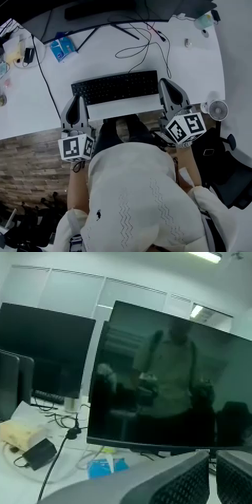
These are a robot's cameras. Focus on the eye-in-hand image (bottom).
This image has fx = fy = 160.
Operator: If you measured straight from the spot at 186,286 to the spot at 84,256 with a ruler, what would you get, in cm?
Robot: 203.5 cm.
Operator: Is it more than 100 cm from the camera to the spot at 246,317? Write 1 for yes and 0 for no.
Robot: 1
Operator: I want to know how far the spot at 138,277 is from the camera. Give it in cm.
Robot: 274.1 cm.
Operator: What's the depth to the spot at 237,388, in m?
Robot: 0.369 m.
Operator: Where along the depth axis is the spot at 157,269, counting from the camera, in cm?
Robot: 266.0 cm.
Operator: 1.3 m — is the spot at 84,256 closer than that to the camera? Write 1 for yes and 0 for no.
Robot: 0
